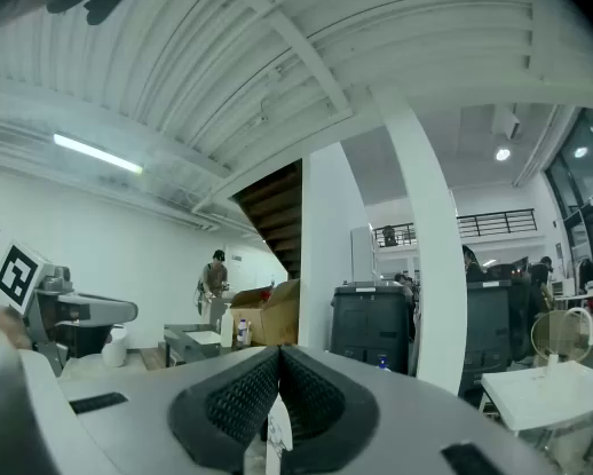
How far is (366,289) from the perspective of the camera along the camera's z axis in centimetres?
109.5

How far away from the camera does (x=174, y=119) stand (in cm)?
140.0

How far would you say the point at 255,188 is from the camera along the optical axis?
2.47 m

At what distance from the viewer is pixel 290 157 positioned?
180.1 cm

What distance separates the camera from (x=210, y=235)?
11.669 ft

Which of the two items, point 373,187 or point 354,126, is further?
point 373,187

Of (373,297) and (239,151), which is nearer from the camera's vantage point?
(373,297)

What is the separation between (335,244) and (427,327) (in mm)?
1333

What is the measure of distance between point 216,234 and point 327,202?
2.81m

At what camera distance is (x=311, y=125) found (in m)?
1.56

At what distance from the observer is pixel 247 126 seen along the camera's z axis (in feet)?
5.47

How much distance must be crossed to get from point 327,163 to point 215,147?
1427 millimetres

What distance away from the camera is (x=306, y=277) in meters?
1.38

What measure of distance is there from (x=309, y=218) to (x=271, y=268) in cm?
358.9

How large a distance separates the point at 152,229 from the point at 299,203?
271.2 cm

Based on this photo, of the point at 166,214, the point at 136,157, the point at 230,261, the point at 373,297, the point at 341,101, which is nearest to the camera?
the point at 373,297

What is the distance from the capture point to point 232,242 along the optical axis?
4.00 m

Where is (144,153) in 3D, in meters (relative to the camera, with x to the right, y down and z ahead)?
(-1.778, -1.054, 1.544)

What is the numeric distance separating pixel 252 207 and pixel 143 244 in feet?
6.92

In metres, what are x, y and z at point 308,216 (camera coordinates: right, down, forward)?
(0.107, -0.184, 1.540)

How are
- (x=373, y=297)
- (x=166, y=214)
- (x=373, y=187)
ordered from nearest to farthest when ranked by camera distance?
1. (x=373, y=297)
2. (x=166, y=214)
3. (x=373, y=187)

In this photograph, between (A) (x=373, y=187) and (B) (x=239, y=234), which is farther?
(A) (x=373, y=187)

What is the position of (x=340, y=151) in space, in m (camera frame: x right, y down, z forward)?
(0.800, -1.546, 2.958)
